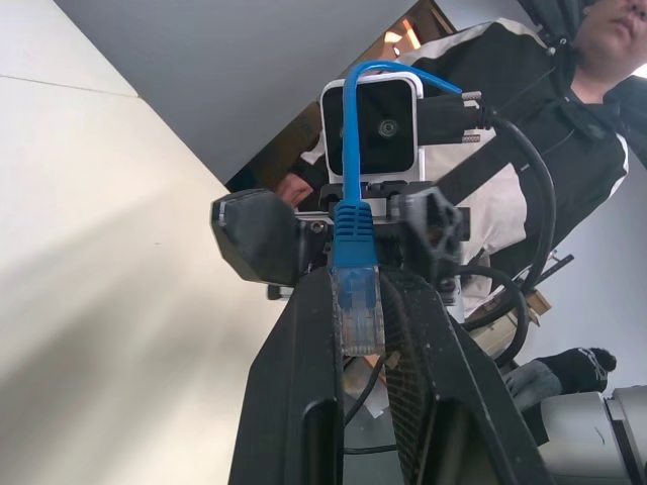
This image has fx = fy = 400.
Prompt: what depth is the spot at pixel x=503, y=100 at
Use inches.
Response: 31.8 inches

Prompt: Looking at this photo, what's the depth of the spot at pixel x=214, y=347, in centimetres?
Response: 32.1 centimetres

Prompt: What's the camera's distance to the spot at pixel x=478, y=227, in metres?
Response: 0.818 metres

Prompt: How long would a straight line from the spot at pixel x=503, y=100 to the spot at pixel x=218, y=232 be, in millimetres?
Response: 847 millimetres

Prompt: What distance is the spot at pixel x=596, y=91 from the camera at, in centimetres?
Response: 84.4 centimetres

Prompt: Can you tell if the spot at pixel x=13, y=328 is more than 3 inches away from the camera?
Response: Yep

